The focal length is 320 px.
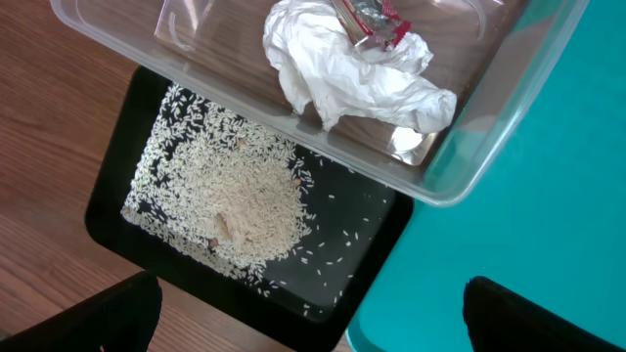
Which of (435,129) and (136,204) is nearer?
(435,129)

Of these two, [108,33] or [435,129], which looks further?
[435,129]

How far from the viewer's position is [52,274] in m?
0.37

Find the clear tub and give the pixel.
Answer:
(460, 167)

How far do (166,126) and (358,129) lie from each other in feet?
0.63

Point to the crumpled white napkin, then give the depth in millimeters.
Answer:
[351,72], 241 millimeters

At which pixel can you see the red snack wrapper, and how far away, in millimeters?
(372, 22), 233 millimeters

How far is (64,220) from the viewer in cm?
35.5

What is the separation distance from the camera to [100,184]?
0.987ft

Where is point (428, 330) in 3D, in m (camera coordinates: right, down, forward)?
(0.113, 0.152, 0.314)

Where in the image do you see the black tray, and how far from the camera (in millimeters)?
(377,240), 307 millimeters

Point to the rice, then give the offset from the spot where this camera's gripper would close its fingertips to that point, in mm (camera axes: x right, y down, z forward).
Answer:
[245,199], offset (-69, -11, 222)

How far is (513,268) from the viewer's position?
11.61 inches

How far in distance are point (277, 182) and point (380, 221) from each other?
107 millimetres

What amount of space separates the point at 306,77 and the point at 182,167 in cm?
16.3

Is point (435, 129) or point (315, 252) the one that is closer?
point (435, 129)

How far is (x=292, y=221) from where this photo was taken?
0.32 m

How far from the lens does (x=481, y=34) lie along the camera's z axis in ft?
0.90

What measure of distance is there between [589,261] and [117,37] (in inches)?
17.03

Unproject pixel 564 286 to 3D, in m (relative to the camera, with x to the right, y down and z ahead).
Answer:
(0.231, 0.101, 0.291)

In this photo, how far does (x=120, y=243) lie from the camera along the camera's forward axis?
32.3cm

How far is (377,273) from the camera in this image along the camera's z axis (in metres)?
0.29
